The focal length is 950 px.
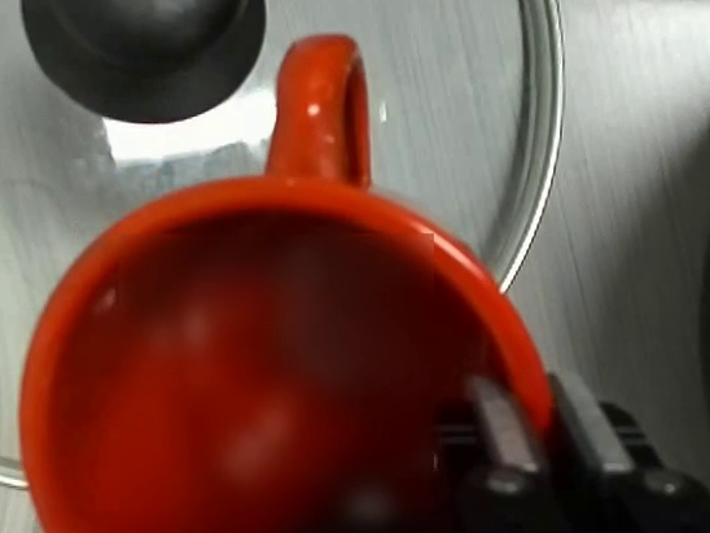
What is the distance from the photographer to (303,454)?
214mm

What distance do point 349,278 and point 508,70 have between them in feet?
0.416

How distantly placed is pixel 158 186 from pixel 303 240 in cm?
12.2

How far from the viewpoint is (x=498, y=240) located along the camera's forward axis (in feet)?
1.002

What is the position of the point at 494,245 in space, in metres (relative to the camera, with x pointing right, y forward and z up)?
(0.044, 0.305, 0.006)

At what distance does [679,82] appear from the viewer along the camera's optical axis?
0.994 feet

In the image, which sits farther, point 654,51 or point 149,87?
point 654,51

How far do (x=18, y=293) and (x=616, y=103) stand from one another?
202 mm

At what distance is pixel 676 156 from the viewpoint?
0.992 ft

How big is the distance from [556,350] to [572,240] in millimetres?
35

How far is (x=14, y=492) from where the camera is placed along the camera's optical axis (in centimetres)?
28.3

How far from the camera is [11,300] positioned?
30.6cm

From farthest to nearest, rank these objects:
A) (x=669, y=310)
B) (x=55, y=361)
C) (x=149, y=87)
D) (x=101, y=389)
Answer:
(x=669, y=310) → (x=149, y=87) → (x=101, y=389) → (x=55, y=361)

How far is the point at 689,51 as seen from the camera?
0.994 feet

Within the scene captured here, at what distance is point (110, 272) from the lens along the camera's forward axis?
165mm

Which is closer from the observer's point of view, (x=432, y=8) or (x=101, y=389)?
(x=101, y=389)

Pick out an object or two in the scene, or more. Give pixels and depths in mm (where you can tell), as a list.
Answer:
- glass lid [64, 166]
- red cup [219, 387]: 208 mm

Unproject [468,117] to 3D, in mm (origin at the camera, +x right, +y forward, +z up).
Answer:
(36, 307, 47)
